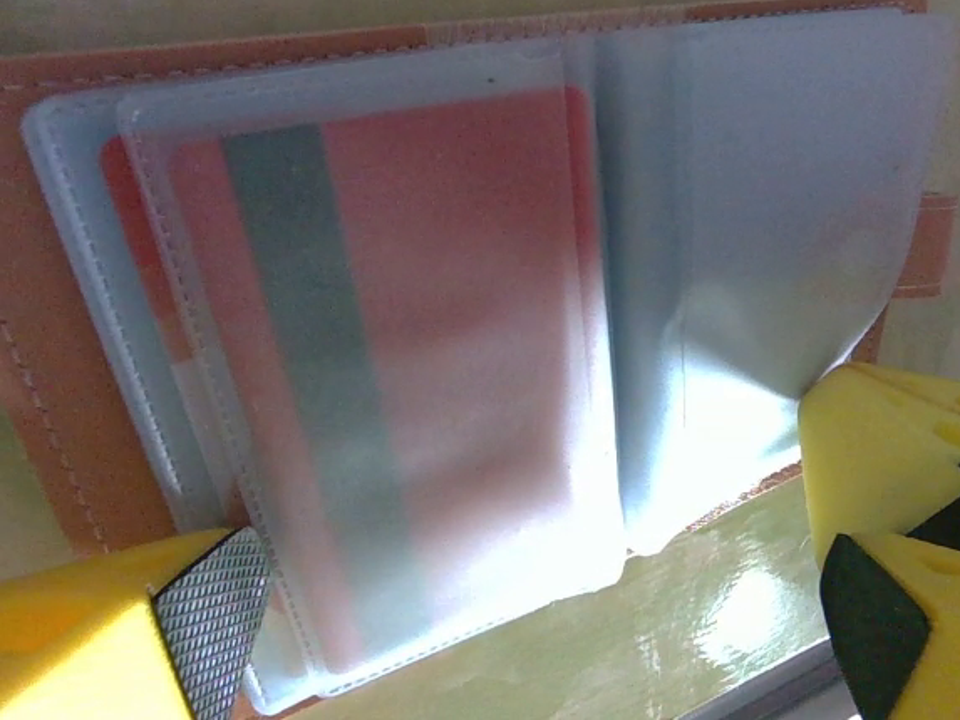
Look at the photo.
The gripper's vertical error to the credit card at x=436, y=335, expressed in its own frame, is 2.4 cm up.
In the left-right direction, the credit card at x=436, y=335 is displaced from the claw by 1.6 cm left.
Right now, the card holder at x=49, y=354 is 6.7 cm from the gripper tips.
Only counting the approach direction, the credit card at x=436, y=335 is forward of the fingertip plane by 1.2 cm.
